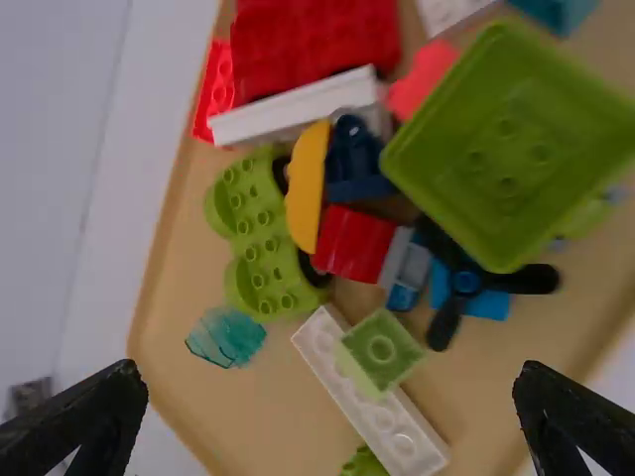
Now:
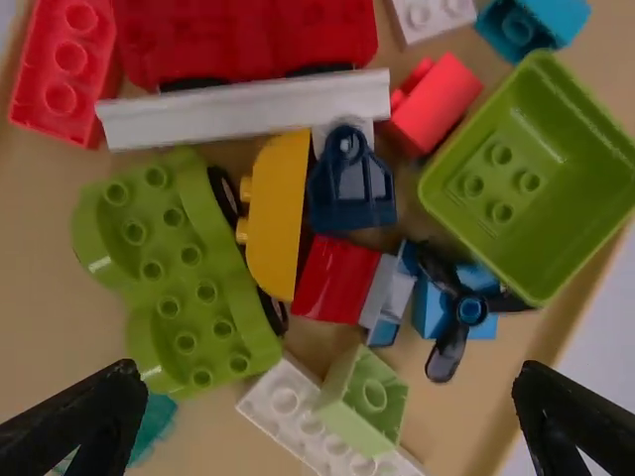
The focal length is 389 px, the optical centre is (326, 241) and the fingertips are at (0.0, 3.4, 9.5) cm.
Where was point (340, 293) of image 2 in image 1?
[354, 254]
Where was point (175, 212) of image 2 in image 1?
[254, 187]
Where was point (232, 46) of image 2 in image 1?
[290, 65]
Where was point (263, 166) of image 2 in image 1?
[297, 151]
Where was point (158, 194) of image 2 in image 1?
[247, 176]
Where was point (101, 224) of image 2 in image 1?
[216, 195]
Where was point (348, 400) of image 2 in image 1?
[348, 343]
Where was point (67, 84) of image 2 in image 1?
[216, 110]
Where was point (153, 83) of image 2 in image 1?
[243, 100]
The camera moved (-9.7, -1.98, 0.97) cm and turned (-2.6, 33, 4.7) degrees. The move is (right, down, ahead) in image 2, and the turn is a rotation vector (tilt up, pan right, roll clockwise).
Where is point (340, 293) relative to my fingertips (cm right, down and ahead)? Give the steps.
In image 1: (354, 254)
Lens distortion: small
Without the rotation = (354, 254) rotated by (2.6, -33, -4.7) degrees = (112, 244)
Shift in x = 112 - 340 = -228 px
Pixels from centre = 112 - 326 = -214 px
Depth = (focal length · move right - pixels from centre · move ahead) / shift = (389 · (-9.7) - (-214) · 0.97) / (-228) = (-3773.3 - (-207.58)) / (-228) = -3565.72 / (-228) = 15.6 cm
Right of the camera = (x - centre x) · depth / focal length = (340 - 326) · 15.6 / 389 = 0.6 cm
Down from the camera = (y - centre y) · depth / focal length = (293 - 241) · 15.6 / 389 = 2.1 cm
Offset = (right, down, depth) - fingertips = (0.6, 2.1, 15.6) - (0.0, 3.4, 9.5) = (0.6, -1.3, 6.1) cm
Would closing now pinch that exact spot? no
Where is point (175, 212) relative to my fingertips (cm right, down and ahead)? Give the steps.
In image 1: (254, 187)
Lens distortion: small
Without the rotation = (254, 187) rotated by (2.6, -33, -4.7) degrees = (-53, 165)
Shift in x = -53 - 175 = -228 px
Pixels from centre = -53 - 326 = -379 px
Depth = (focal length · move right - pixels from centre · move ahead) / shift = (389 · (-9.7) - (-379) · 0.97) / (-228) = (-3773.3 - (-367.63)) / (-228) = -3405.67 / (-228) = 14.9 cm
Right of the camera = (x - centre x) · depth / focal length = (175 - 326) · 14.9 / 389 = -5.8 cm
Down from the camera = (y - centre y) · depth / focal length = (212 - 241) · 14.9 / 389 = -1.1 cm
Offset = (right, down, depth) - fingertips = (-5.8, -1.1, 14.9) - (0.0, 3.4, 9.5) = (-5.8, -4.5, 5.4) cm
Would closing now pinch that exact spot? no
